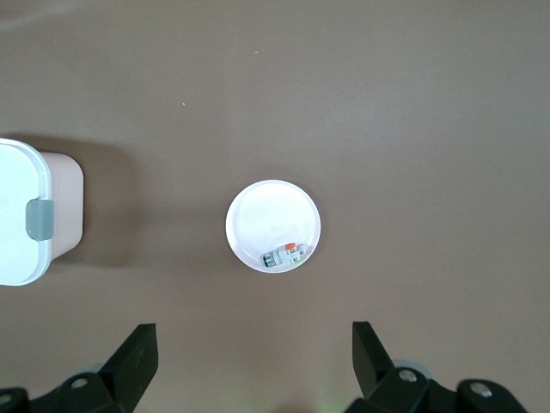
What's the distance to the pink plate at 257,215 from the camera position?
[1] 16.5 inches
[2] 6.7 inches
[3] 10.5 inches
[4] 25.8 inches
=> [4] 25.8 inches
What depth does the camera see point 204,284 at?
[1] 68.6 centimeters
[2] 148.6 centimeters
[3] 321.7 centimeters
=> [1] 68.6 centimeters
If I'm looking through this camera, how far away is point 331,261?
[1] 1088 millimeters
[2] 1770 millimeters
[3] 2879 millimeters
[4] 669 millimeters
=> [4] 669 millimeters
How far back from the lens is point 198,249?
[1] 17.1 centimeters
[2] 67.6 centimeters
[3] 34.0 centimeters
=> [2] 67.6 centimeters
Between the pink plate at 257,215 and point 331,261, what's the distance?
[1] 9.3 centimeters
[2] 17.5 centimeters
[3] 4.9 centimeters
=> [2] 17.5 centimeters
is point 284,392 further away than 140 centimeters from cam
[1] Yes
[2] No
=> [2] No
